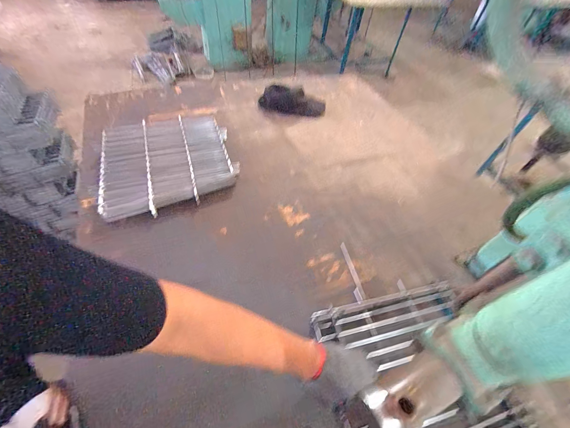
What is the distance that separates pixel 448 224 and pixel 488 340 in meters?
0.599

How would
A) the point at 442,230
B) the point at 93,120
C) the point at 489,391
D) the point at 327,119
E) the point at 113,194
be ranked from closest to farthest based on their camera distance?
the point at 489,391, the point at 113,194, the point at 442,230, the point at 93,120, the point at 327,119

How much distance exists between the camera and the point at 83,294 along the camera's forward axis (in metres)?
0.264

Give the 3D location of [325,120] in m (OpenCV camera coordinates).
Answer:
(0.162, -0.369, 1.060)

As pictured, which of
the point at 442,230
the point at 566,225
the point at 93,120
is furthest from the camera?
the point at 93,120

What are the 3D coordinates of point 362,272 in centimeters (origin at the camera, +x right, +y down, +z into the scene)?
(19.2, 14.4, 65.9)

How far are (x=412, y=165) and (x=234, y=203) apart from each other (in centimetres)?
64.3

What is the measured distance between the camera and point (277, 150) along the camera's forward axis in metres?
0.929

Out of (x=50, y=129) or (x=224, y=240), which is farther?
(x=50, y=129)

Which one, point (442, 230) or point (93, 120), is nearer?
point (442, 230)

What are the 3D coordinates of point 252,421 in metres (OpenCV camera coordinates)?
(-0.058, 0.374, 0.484)

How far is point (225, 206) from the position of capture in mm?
748

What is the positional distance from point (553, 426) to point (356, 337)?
0.368 m

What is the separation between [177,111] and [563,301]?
1.093 meters

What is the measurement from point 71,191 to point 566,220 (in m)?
1.643

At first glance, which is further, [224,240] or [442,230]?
[442,230]

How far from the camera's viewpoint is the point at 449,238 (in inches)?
30.81

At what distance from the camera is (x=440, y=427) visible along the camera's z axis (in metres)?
0.475

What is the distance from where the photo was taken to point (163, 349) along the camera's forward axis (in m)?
0.332

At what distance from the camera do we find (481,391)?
0.320m

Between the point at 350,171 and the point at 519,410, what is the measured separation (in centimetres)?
67.5

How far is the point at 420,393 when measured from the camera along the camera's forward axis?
1.067ft

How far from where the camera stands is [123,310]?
286 mm
